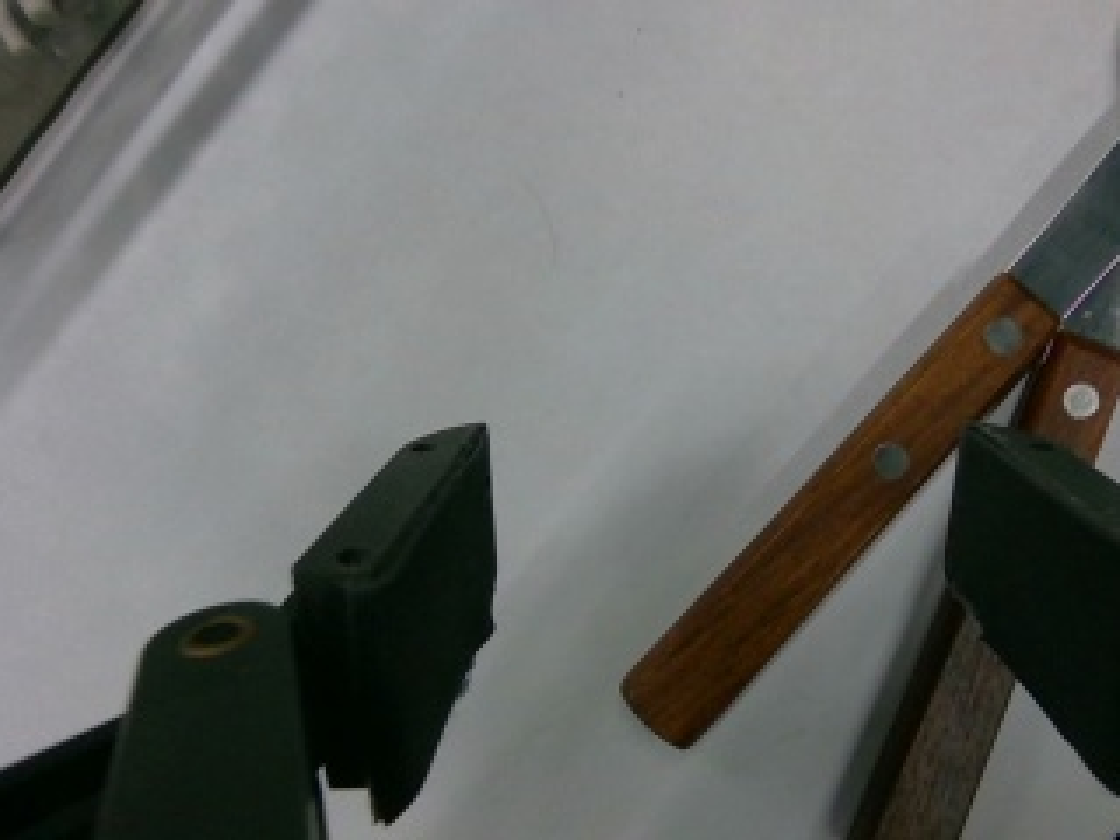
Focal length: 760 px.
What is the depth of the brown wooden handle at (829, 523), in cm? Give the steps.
Real span ≈ 9.9 cm
Opposite edges: (646, 724), (1034, 301)
Apparent span = √((1034 - 646)² + (724 - 301)²) = 574 px
Depth = focal length × real span / apparent span = 760 × 9.9 / 574 = 13.1 cm
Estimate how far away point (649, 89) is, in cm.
14.0
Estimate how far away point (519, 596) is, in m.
0.140
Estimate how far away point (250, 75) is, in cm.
14.6
